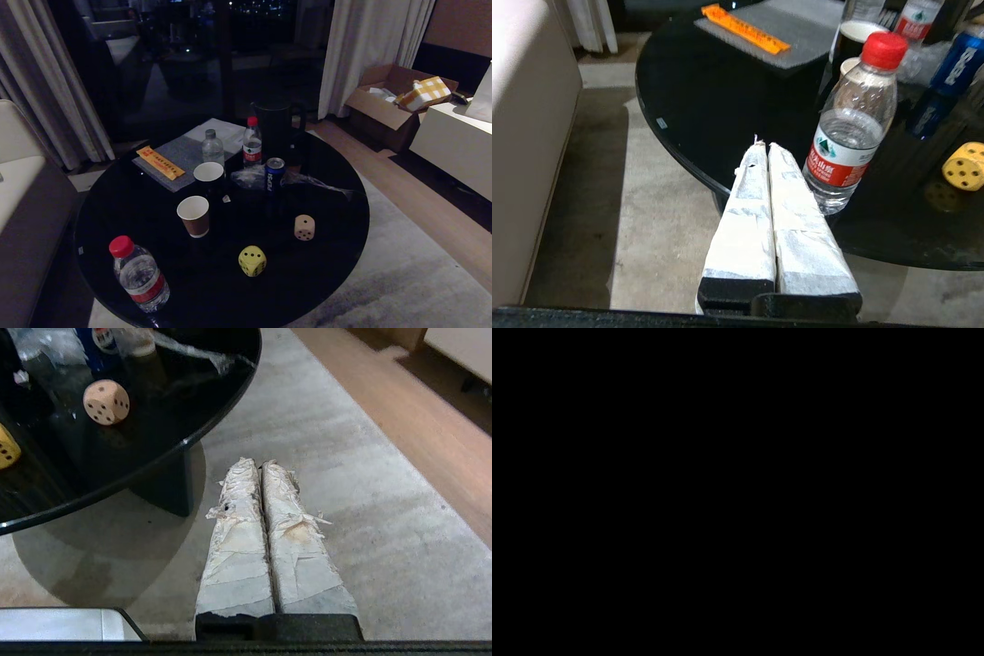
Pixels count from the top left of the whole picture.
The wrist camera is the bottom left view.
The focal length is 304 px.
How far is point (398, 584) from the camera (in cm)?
70.4
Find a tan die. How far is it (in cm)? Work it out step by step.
Pixel: (107, 401)
Endpoints: (100, 380), (112, 424)
Span in the image = √((112 − 100)² + (424 − 380)²) = 46 px
Physical span ≈ 6.9 cm
Distance = focal length × physical span / span in the image = 304 × 6.9 / 46 = 45.6 cm
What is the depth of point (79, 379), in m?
0.567
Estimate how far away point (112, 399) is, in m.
0.442
